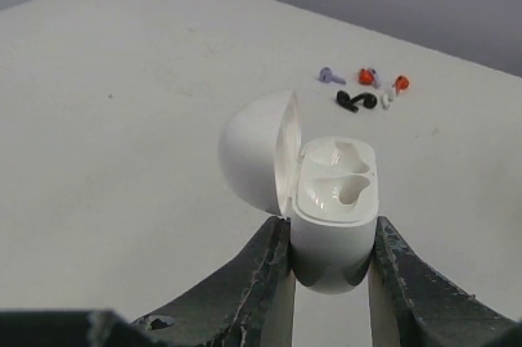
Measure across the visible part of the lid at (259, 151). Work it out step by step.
Real size ≈ 2.7 cm
Endpoints: (259, 99), (259, 208)
Size in the image = 208 - 99 = 109 px
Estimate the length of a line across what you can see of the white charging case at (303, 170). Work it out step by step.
Real size ≈ 4.7 cm
Endpoints: (253, 101), (368, 259)
Size in the image = √((368 - 253)² + (259 - 101)²) = 195 px
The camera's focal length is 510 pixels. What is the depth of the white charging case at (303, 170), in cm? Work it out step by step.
Depth = focal length · real size / size in the image = 510 · 4.7 / 195 = 12.3 cm
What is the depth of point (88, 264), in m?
0.34
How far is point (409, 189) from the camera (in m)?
0.45
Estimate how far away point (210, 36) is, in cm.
62.6
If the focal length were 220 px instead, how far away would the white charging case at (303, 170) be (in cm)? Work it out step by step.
Depth = focal length · real size / size in the image = 220 · 4.7 / 195 = 5.3 cm
